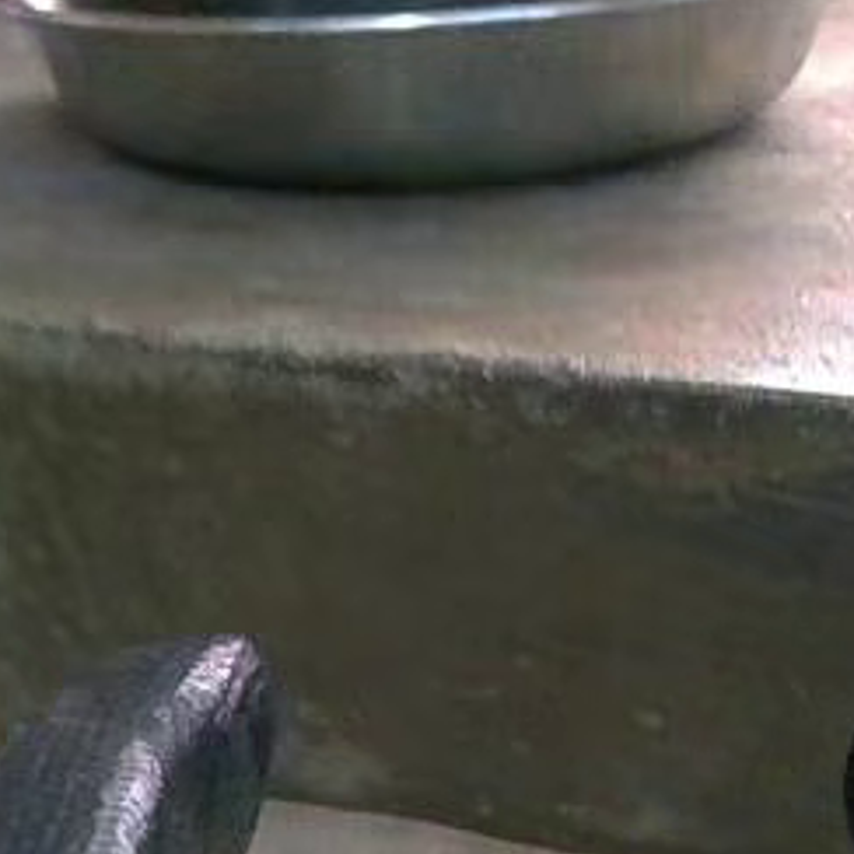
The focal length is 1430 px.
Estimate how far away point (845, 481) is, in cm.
16.6
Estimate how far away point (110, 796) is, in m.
0.074
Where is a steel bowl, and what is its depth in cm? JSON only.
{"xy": [575, 85], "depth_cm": 22.2}
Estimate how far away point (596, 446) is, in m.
0.173
